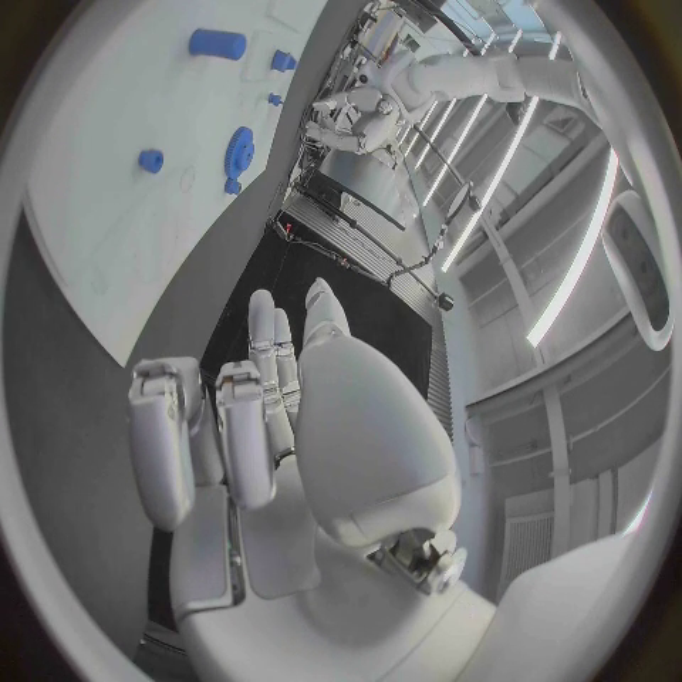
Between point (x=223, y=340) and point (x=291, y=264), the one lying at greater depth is point (x=291, y=264).
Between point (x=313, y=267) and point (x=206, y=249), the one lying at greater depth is point (x=313, y=267).
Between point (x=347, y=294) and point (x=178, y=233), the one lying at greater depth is point (x=347, y=294).
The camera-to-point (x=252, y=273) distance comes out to 90.6cm.
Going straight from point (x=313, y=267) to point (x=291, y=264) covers 12.7cm.
